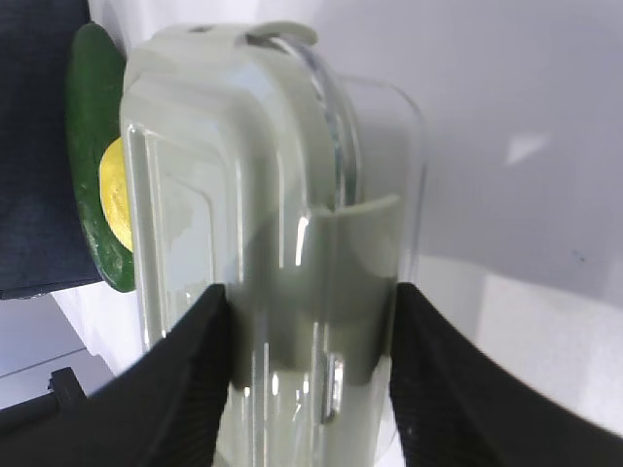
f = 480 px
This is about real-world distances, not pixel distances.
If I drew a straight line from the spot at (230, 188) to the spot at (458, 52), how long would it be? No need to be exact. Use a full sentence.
The distance from the spot at (230, 188) to the spot at (458, 52) is 0.07 m.
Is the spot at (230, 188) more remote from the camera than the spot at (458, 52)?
No
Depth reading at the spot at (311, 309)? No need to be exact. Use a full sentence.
Relative to the camera, the spot at (311, 309) sits at a depth of 0.09 m.
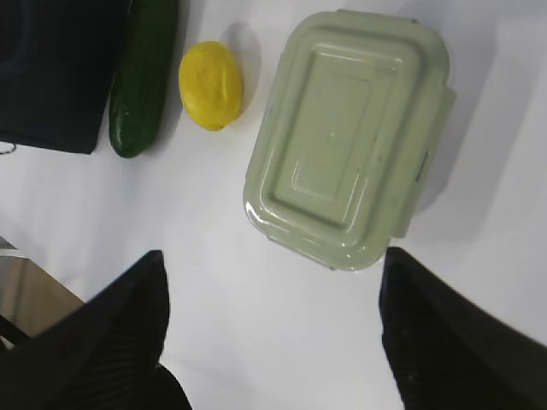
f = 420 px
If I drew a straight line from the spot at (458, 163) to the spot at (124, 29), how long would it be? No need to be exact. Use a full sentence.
The distance from the spot at (458, 163) to the spot at (124, 29) is 0.30 m.
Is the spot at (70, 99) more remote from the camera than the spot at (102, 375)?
Yes
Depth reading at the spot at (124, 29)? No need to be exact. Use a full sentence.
Relative to the camera, the spot at (124, 29) sits at a depth of 0.37 m.
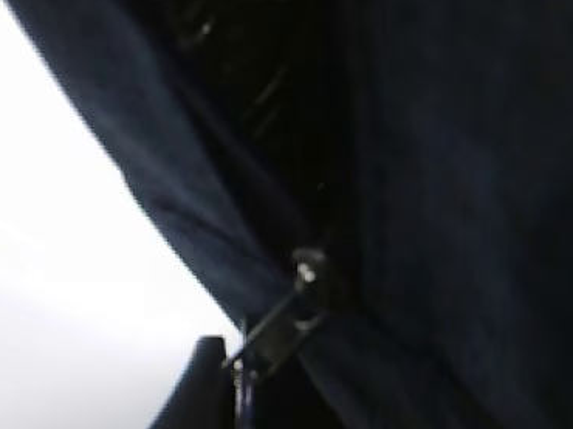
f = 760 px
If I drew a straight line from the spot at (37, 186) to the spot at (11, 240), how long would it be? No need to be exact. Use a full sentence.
The distance from the spot at (37, 186) to the spot at (11, 240) is 0.02 m.
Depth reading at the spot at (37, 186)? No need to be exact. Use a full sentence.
Relative to the camera, the spot at (37, 186) sits at a depth of 0.24 m.
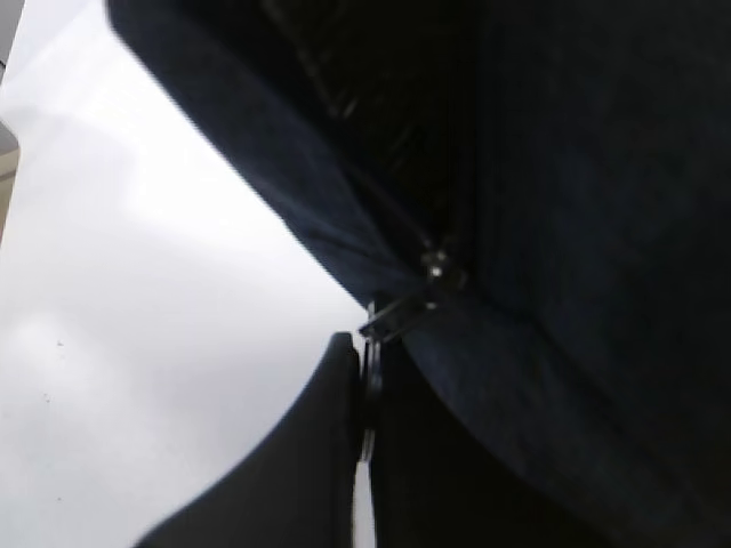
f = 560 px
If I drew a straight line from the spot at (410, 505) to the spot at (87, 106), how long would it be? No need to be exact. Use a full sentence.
The distance from the spot at (410, 505) to the spot at (87, 106) is 0.31 m.
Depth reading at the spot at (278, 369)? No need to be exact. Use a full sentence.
Relative to the camera, the spot at (278, 369) sits at a depth of 0.19 m.
